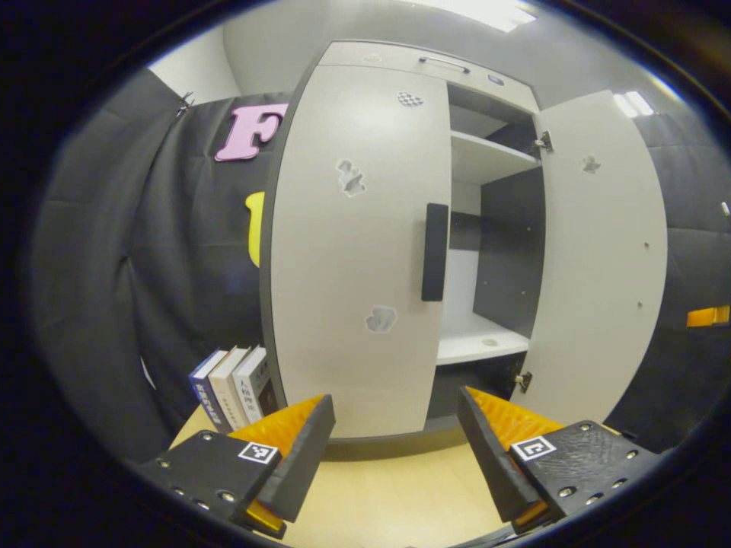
Give an estimate of the distance between the point at [240, 246] and the shelves @ [480, 346]. Measure in centimetres. A rough figure will do. I'd say 77 cm.
Which is further into the scene, the point at [538, 241] or the point at [368, 362]? The point at [538, 241] is more distant.
If I drew a straight line from the point at [400, 449] to the point at [317, 342], how long would it be, in centimetres? A rough figure will do. approx 43 cm
